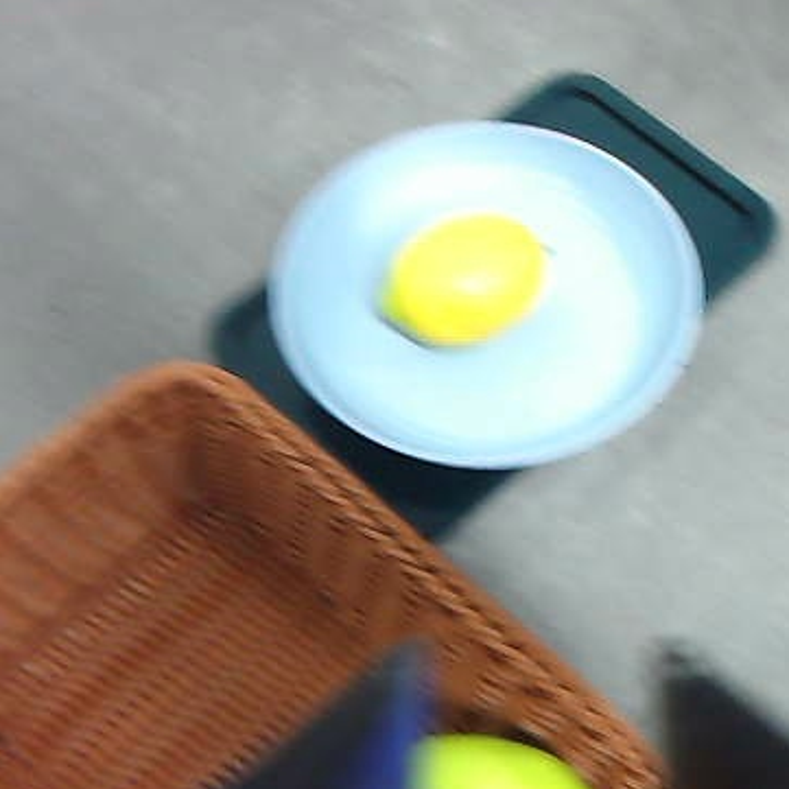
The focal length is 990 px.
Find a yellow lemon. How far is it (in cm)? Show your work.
Position in the image: (464, 278)
Edges: (383, 280), (545, 280)
Size in the image = 545 - 383 = 162 px
Real size ≈ 7.5 cm
Depth = focal length × real size / size in the image = 990 × 7.5 / 162 = 45.8 cm
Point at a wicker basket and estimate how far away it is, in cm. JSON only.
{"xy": [64, 602], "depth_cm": 42.0}
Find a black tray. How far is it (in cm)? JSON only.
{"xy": [676, 162], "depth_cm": 54.1}
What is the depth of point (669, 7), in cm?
60.2
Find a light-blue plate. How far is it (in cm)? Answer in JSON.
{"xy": [589, 361], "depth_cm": 48.1}
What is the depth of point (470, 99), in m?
0.571
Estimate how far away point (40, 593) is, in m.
0.414
